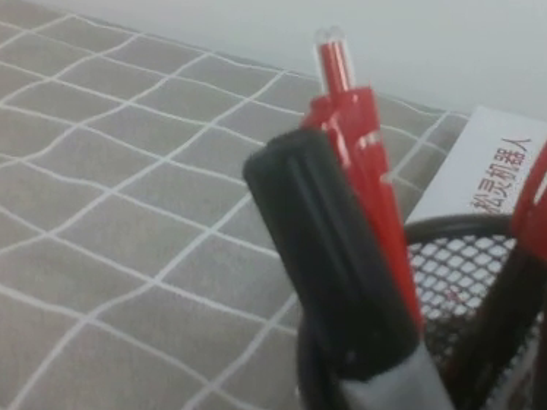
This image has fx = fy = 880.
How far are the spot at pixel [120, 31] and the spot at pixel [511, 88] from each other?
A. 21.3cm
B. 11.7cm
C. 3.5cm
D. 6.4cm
A
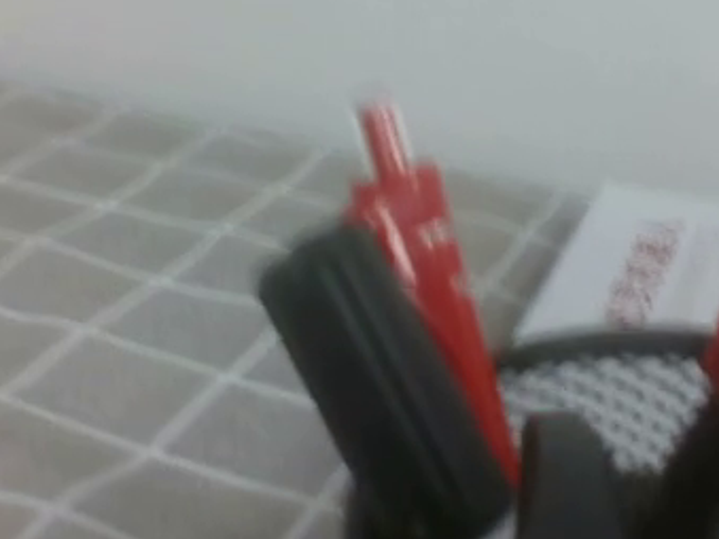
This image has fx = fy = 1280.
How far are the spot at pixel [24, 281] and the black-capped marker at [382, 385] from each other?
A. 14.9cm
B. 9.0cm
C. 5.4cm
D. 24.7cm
D
